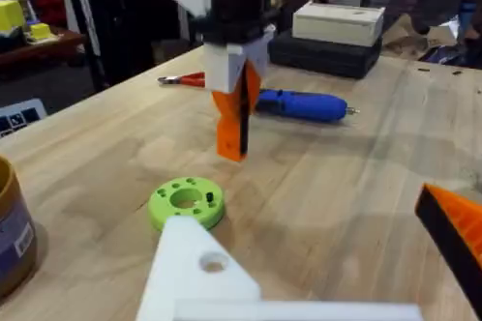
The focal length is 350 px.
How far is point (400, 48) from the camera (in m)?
1.501
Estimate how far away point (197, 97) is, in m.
0.706
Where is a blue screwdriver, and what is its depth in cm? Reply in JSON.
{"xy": [314, 106], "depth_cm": 59.4}
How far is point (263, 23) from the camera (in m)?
0.381
